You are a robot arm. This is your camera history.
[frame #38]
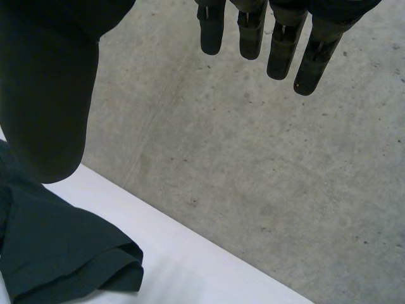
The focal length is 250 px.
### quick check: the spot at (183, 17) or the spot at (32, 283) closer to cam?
That's the spot at (32, 283).

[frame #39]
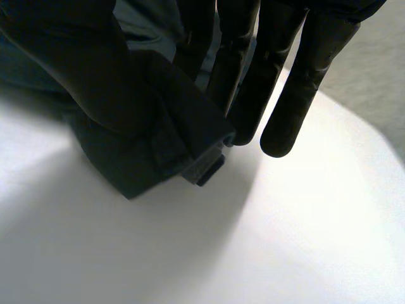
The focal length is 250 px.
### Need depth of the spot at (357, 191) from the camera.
About 0.315 metres.

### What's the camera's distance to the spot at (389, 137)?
Maybe 0.588 metres.

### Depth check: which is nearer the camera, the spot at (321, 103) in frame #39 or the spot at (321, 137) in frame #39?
The nearer one is the spot at (321, 137) in frame #39.

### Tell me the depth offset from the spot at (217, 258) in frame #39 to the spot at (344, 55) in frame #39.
Estimated 0.362 metres.

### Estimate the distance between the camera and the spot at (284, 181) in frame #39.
Approximately 0.267 metres.

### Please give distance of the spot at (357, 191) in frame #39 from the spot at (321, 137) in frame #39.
0.092 metres

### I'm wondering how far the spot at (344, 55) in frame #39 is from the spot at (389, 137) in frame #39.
I'd say 0.227 metres.

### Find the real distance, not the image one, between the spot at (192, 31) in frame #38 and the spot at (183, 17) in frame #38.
Estimated: 0.046 metres.

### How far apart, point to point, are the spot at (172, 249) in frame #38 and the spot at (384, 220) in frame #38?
I'd say 0.528 metres.

